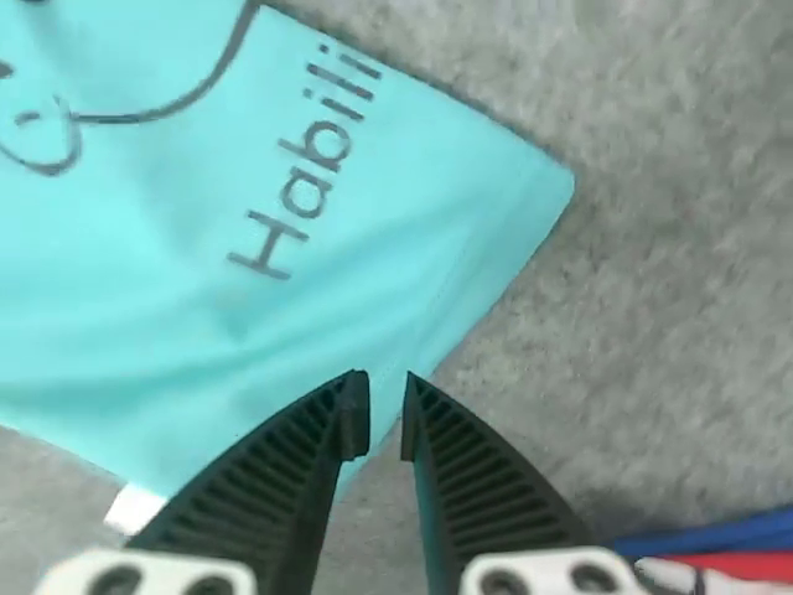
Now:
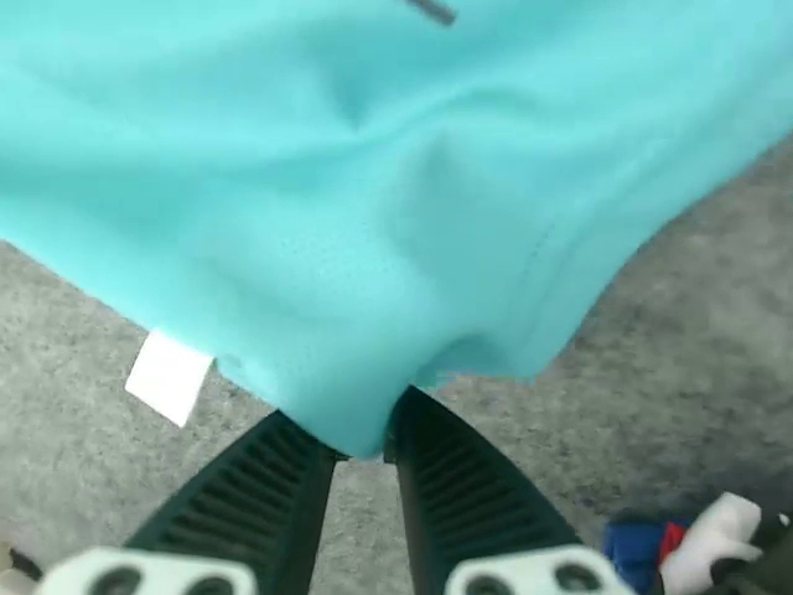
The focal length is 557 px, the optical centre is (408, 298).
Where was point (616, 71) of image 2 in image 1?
[391, 287]
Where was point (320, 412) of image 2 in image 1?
hidden
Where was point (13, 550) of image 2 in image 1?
out of view
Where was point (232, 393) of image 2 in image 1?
hidden
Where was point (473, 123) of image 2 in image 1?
[314, 323]
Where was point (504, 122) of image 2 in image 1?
[333, 320]
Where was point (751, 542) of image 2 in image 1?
hidden
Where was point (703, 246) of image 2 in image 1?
[472, 375]
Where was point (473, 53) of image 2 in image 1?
[307, 284]
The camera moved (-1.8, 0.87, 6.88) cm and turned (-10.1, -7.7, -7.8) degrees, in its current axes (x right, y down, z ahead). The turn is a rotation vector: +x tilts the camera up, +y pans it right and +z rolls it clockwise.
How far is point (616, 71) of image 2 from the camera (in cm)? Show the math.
Same point in image 1: (391, 287)
Lens distortion: small
Corrected for the turn = (391, 287) rotated by (10.1, 7.7, 7.8) degrees = (475, 190)
Shift in x = 475 − 616 = -141 px
Pixels from centre = 475 − 408 = 67 px
Depth = (focal length × move right − pixels from centre × move ahead) ÷ shift = (557 × (-1.8) − 67 × 6.88) ÷ (-141) = (-1002.6 − 460.96) ÷ (-141) = -1463.56 ÷ (-141) = 10.4 cm
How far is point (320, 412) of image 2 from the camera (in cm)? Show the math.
Same point in image 1: hidden, so can't triangulate
Depth by eye ≈ 12.0 cm
